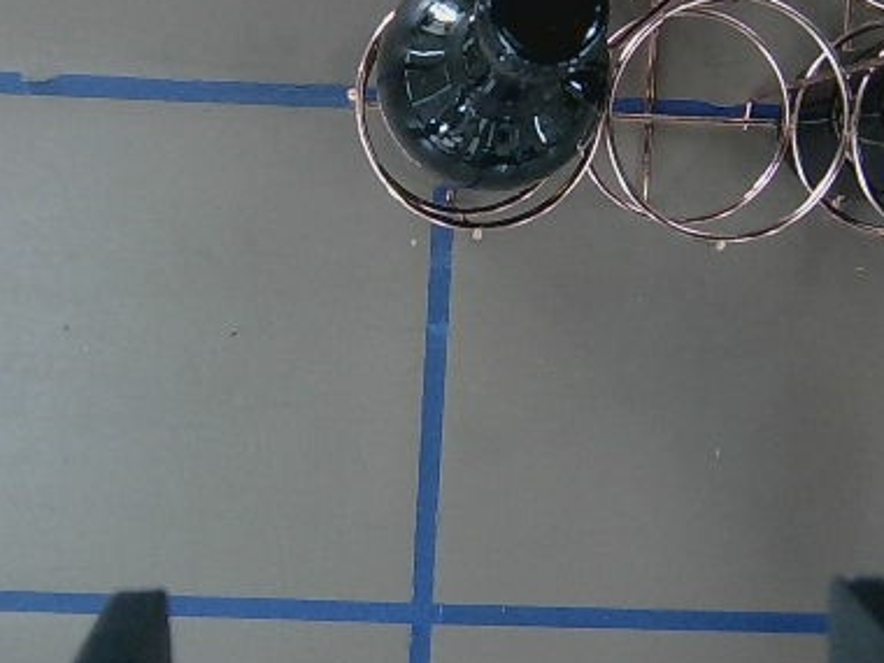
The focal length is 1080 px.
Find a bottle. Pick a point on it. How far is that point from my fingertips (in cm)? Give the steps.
Where the fingertips would meet: at (493, 606), depth ≈ 16.0 cm
Bottle: at (492, 59), depth ≈ 24.3 cm
Ahead = object depth − fingertip depth = 24.3 − 16.0 = 8.3 cm
Right of the fingertips ≈ 0.5 cm
Down from the fingertips ≈ -9.2 cm
Total distance = √(ahead² + right² + down²) = √(8.3² + 0.5² + (-9.2)²) = 12.4 cm
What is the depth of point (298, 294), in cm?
48.9
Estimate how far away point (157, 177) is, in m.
0.482
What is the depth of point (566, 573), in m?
0.504
